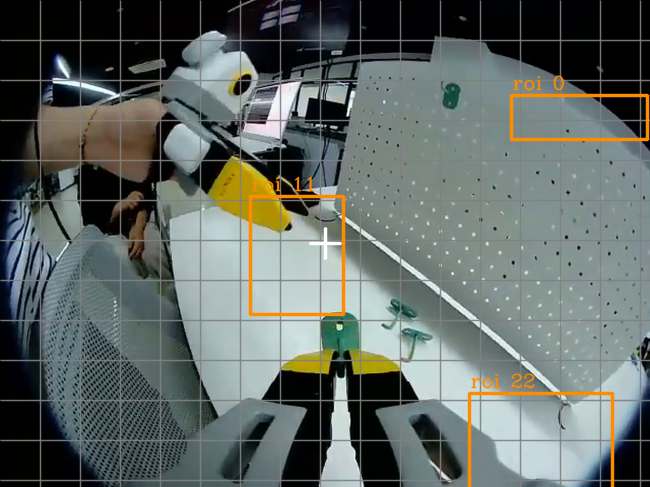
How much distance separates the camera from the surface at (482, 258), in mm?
271 millimetres
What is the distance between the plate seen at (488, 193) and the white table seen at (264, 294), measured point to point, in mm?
350 millimetres
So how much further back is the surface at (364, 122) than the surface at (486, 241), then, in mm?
120 millimetres
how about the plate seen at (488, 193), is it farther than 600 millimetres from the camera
nope
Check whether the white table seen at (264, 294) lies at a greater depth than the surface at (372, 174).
nope
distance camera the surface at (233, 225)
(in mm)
420 millimetres
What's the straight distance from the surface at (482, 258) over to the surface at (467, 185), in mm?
111 millimetres
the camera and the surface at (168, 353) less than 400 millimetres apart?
yep
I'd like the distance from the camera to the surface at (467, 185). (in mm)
263 millimetres
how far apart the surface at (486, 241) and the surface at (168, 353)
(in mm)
447 millimetres
